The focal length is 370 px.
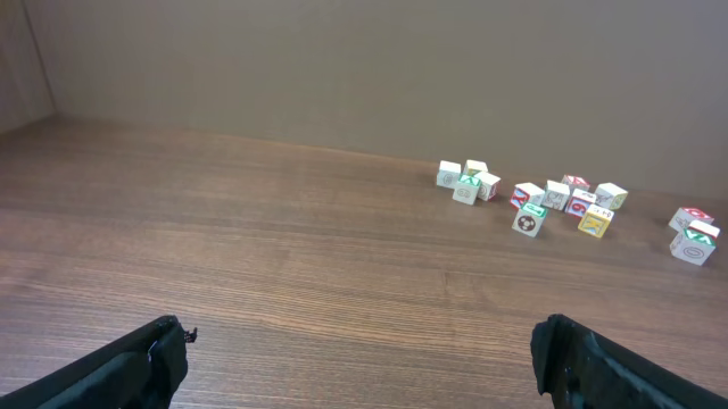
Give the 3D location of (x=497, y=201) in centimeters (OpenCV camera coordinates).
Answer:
(19.0, -0.5, 53.0)

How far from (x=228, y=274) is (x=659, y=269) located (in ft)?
1.61

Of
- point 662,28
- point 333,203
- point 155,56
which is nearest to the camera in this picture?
point 333,203

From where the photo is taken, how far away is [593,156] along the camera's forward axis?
1.990 feet

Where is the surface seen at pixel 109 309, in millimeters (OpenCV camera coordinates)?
(-206, 84, 295)

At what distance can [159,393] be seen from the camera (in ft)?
0.28

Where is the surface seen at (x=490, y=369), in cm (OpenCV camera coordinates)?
(10.0, 13.1, 29.2)

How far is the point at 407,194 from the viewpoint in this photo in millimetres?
514

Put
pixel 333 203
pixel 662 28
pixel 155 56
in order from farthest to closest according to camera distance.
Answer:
pixel 155 56 > pixel 662 28 > pixel 333 203

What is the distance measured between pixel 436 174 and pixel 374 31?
23.1cm

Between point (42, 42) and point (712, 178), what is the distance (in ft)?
3.64

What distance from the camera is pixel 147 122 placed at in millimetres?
622

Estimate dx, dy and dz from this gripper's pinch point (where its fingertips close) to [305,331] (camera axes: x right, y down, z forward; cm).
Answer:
(-4.8, 6.9, 20.6)

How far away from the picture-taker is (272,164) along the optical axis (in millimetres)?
545

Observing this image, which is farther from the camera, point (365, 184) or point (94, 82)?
point (94, 82)

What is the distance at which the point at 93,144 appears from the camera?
0.53 m

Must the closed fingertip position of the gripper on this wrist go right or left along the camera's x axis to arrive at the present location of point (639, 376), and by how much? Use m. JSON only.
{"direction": "right", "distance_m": 0.049}

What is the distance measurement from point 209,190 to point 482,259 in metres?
0.34

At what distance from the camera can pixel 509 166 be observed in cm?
62.7

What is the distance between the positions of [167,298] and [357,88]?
15.92 inches

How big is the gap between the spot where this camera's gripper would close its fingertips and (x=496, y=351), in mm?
256

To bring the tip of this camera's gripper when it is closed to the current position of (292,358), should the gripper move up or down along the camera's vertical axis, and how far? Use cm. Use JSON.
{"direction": "down", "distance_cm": 8.2}

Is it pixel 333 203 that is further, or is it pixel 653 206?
pixel 653 206

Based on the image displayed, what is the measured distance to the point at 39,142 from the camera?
1.700ft

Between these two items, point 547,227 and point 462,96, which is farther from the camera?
point 462,96

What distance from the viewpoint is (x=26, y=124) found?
1.869ft

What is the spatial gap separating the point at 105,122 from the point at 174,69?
14.7 cm
